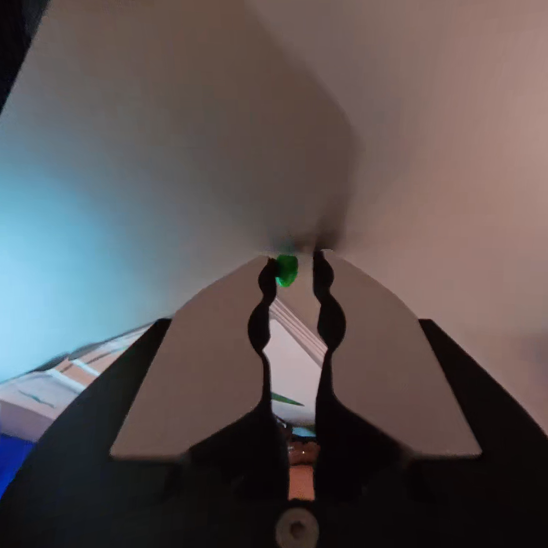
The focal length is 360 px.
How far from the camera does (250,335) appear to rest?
0.091 m

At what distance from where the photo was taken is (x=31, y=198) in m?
0.158

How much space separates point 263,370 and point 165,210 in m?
0.089

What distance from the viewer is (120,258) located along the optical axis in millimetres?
173

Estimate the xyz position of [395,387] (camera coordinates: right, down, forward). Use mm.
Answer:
(26, 25, 73)

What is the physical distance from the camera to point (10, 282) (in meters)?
0.214

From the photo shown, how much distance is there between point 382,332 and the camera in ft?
0.287

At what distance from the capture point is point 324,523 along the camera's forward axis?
48mm

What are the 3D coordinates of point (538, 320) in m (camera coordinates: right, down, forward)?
(0.110, 0.020, 0.138)

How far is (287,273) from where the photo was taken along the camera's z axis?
0.135m

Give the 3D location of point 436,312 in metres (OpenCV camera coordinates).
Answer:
(0.071, 0.018, 0.149)

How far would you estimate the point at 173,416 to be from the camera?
0.228 feet

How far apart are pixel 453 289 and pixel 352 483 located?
0.150m

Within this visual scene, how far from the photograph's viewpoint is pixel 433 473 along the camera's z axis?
5.7 cm
